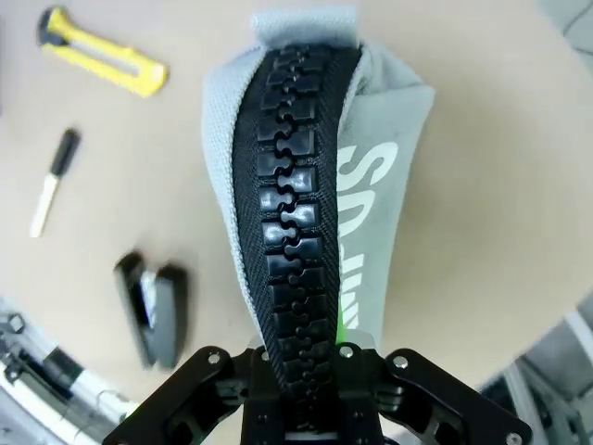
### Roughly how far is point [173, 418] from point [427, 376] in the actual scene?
About 7.5 cm.

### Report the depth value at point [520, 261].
About 20.8 cm.

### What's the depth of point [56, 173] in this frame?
About 23.7 cm.

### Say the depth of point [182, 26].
About 18.1 cm.

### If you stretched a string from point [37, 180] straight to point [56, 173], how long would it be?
About 4.9 cm.

